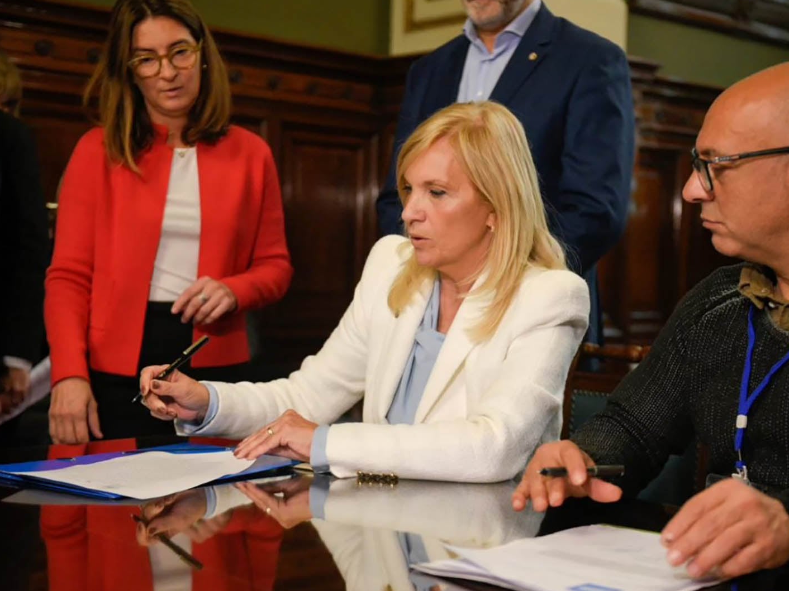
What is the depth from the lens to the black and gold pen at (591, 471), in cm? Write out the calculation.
Opposite edges: (539, 471), (624, 471)
Physical size across the line of sight ≈ 10.2 cm
Size in pixels = 624 - 539 = 85 px
Focal length ≈ 1200 px
Distance = focal length * physical size / size in pixels = 1200 * 10.2 / 85 = 144.0 cm
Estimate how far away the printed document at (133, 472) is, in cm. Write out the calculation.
Opposite edges: (11, 474), (237, 474)
Physical size across the line of sight ≈ 31.6 cm
Size in pixels = 237 - 11 = 226 px
Distance = focal length * physical size / size in pixels = 1200 * 31.6 / 226 = 167.8 cm
